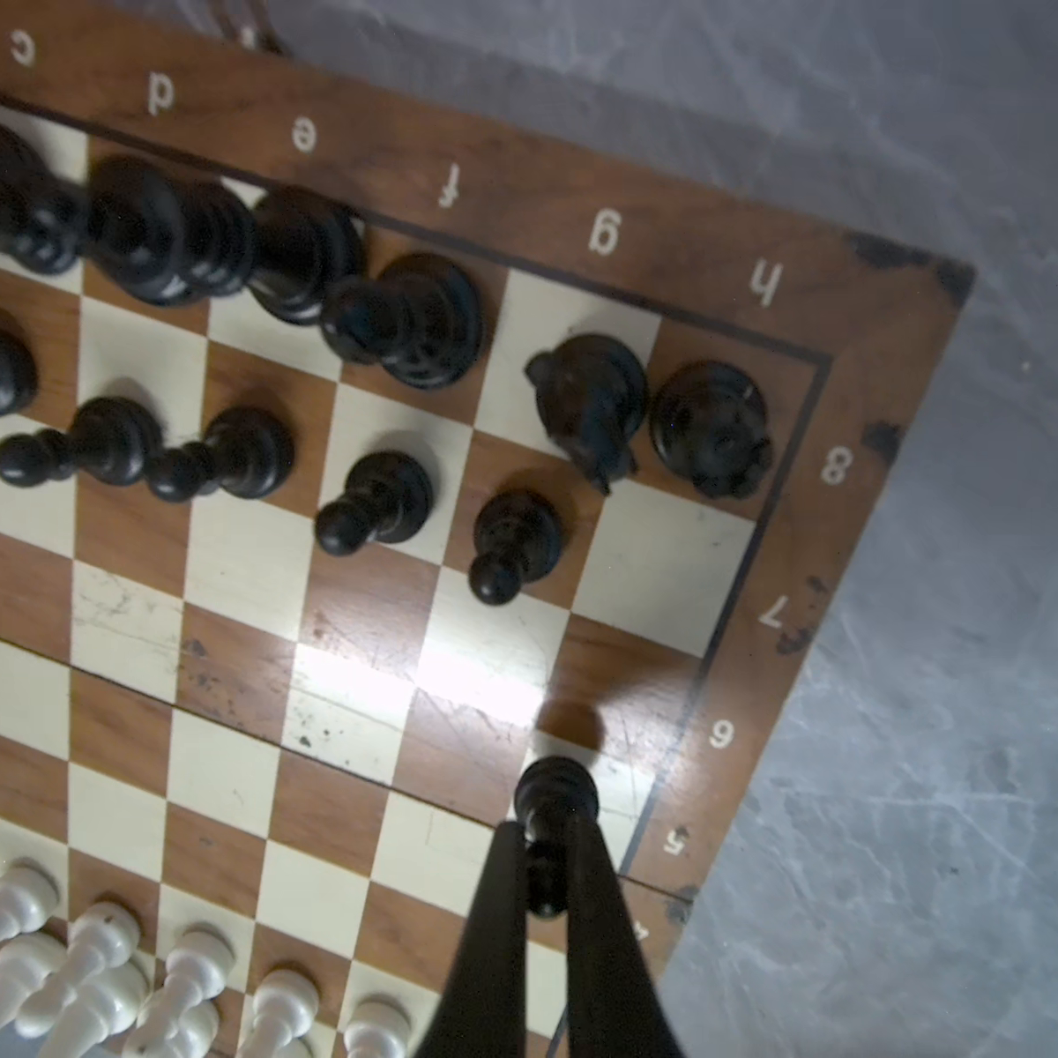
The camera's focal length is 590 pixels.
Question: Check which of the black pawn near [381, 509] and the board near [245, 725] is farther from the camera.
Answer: The board.

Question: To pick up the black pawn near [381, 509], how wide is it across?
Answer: 1.5 centimetres.

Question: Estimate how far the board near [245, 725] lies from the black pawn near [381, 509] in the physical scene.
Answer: 6.7 centimetres.

